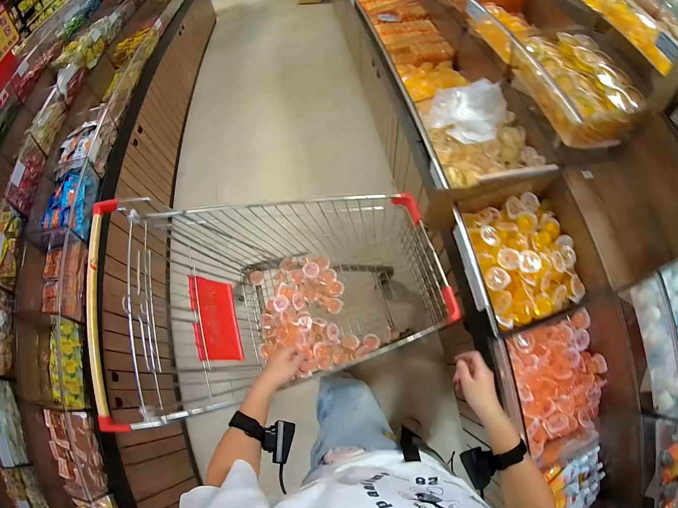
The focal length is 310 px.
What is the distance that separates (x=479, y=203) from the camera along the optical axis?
2.301 feet

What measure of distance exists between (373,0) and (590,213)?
1.254 m

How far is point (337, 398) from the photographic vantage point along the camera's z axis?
0.850 meters

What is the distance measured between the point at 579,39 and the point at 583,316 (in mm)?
721

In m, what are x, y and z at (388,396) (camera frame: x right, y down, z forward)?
(0.212, 0.662, 1.313)

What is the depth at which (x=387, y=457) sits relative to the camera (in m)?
0.400

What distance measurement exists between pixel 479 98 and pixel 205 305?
2.880 feet

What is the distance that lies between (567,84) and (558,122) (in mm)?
93

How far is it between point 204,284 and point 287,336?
29.6 centimetres

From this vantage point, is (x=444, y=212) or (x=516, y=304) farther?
(x=444, y=212)

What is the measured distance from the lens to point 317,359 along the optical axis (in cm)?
87.5

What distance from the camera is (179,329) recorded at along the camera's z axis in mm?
1413

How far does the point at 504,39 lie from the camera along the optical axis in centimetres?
57.4

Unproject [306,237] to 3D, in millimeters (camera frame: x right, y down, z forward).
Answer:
(-98, -47, 924)

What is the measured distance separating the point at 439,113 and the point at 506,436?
68.5cm

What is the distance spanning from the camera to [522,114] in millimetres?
683

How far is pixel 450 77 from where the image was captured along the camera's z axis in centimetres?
89.5

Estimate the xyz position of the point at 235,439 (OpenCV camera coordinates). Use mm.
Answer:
(-153, 264, 366)

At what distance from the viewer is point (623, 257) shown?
0.478 metres
